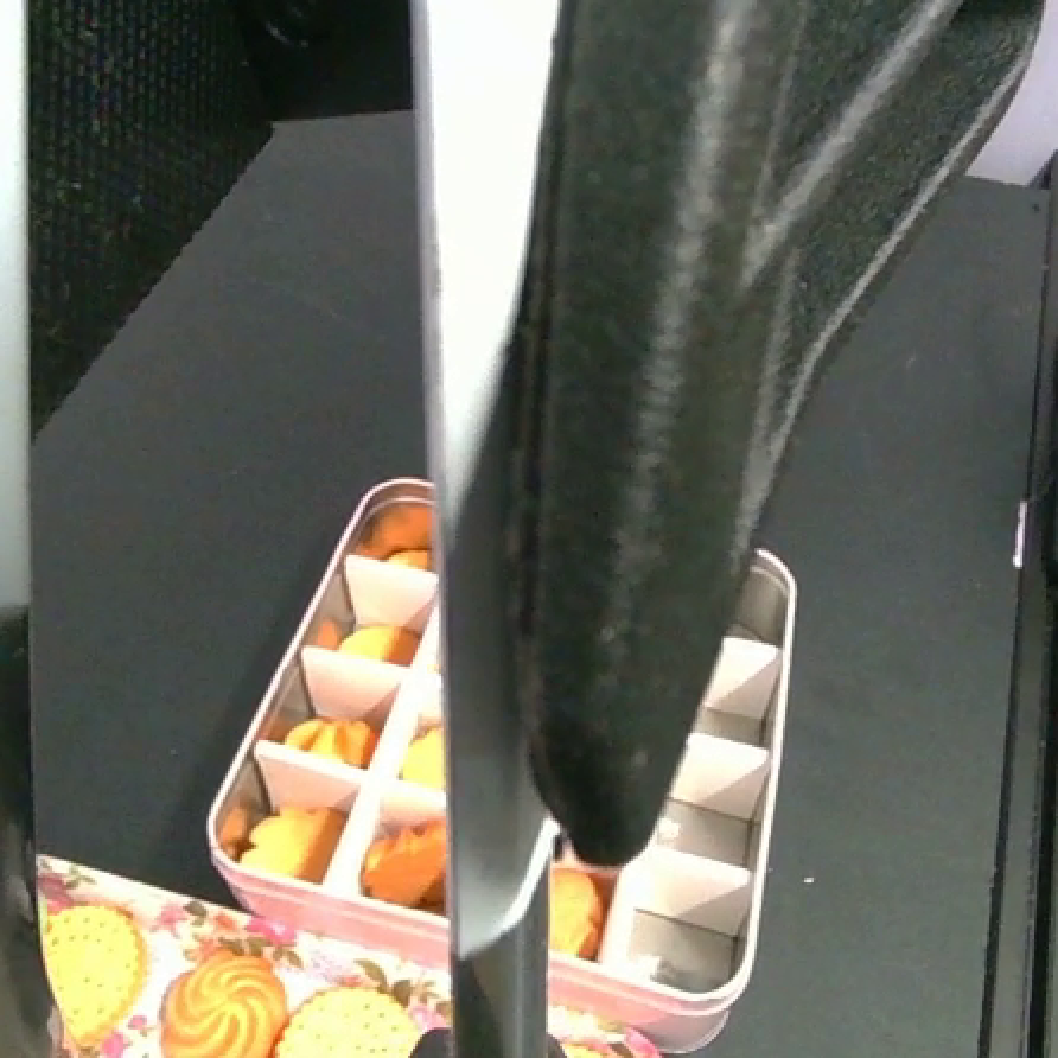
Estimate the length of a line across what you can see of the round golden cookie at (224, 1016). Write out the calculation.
Actual size: about 4.2 cm
Opposite edges: (162, 1016), (288, 1016)
Size in the image = 288 - 162 = 126 px
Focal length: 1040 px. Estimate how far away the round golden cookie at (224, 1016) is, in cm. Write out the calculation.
Distance from the camera = focal length * actual size / size in the image = 1040 * 4.2 / 126 = 34.7 cm
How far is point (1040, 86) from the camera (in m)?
0.70
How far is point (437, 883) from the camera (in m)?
0.35
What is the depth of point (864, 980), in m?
0.36
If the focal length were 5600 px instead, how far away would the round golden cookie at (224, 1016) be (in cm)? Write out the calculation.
Distance from the camera = focal length * actual size / size in the image = 5600 * 4.2 / 126 = 186.7 cm
